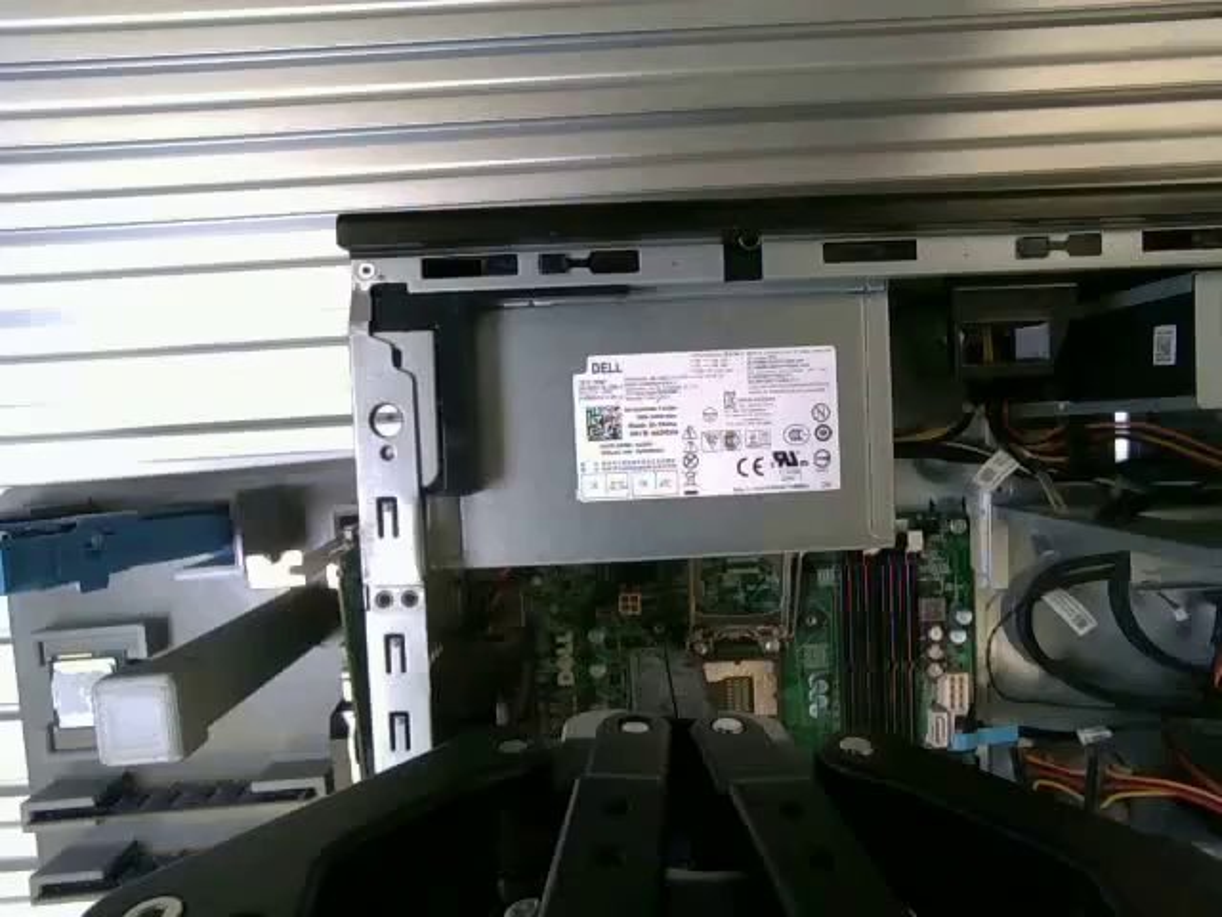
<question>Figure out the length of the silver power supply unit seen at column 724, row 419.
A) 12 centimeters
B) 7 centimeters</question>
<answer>A</answer>
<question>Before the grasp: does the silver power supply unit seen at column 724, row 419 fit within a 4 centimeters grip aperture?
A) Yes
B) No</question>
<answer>B</answer>
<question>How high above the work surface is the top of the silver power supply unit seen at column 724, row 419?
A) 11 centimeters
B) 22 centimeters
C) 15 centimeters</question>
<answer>C</answer>
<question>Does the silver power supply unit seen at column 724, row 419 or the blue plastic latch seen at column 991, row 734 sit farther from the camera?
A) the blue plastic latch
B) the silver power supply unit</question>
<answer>A</answer>
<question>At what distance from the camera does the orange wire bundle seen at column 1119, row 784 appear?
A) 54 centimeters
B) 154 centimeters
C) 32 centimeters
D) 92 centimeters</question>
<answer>C</answer>
